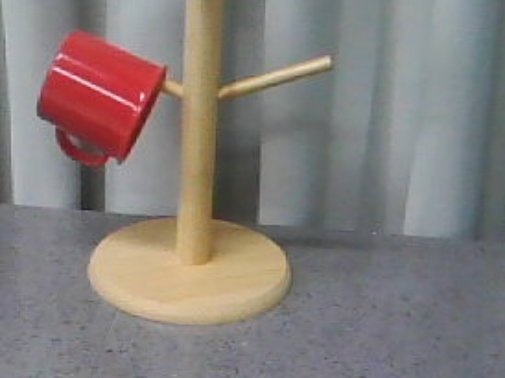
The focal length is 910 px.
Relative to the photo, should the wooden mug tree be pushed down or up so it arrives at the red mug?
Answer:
Up
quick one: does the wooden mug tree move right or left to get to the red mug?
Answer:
Left
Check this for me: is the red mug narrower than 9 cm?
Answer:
Yes
